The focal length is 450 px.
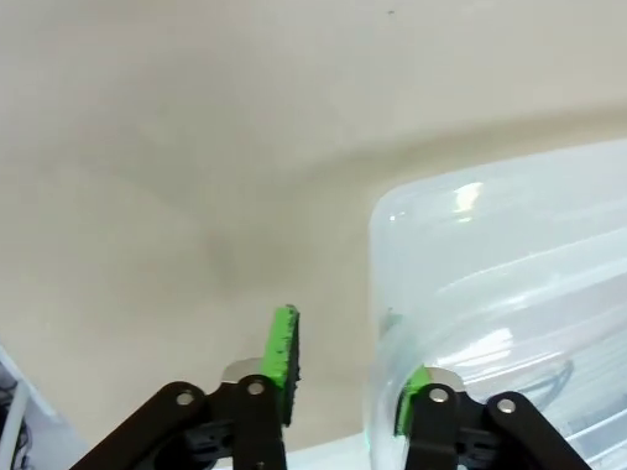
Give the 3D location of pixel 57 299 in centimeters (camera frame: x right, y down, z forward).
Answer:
(-12.9, 3.3, 19.9)

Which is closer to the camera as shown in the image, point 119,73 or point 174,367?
point 119,73

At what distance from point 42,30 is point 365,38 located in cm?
12.5

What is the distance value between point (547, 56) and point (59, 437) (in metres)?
1.984

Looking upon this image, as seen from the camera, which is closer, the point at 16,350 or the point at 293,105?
the point at 293,105

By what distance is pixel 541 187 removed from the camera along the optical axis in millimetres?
214

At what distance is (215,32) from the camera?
151 mm

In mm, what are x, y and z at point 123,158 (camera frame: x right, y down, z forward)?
(-78, -31, 170)

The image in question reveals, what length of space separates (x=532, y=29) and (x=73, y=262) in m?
0.235

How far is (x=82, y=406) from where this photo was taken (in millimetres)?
242

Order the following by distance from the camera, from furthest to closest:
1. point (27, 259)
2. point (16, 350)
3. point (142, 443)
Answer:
point (16, 350) > point (27, 259) > point (142, 443)

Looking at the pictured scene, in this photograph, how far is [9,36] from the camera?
0.133 m

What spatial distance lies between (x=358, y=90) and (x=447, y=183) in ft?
0.209

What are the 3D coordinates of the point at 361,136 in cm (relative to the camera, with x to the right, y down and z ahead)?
(2.0, -4.1, 18.4)

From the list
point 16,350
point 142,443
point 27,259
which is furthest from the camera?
point 16,350

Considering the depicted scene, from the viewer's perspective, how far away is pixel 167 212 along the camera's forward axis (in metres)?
0.186

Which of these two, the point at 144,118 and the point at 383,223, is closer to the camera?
the point at 144,118

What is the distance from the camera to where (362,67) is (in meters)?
0.168

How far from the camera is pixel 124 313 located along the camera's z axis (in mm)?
210

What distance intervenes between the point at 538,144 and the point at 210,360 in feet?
0.678

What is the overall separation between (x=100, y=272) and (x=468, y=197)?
18.0cm

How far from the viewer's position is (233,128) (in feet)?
0.565

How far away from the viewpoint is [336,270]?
0.219 m
